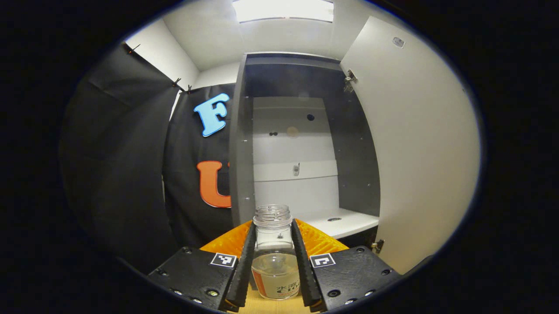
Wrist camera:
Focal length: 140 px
1. Looking at this photo, what's the depth of the cabinet at <284, 144>?
The camera is 54.8 cm from the cabinet at <284, 144>.
2. Looking at this photo, what's the depth of the surface at <281, 58>?
The camera is 35.7 cm from the surface at <281, 58>.
3. Looking at this photo, what's the depth of the surface at <187, 76>?
The camera is 119.9 cm from the surface at <187, 76>.
4. Looking at this photo, what's the depth of the surface at <177, 69>?
The camera is 99.6 cm from the surface at <177, 69>.
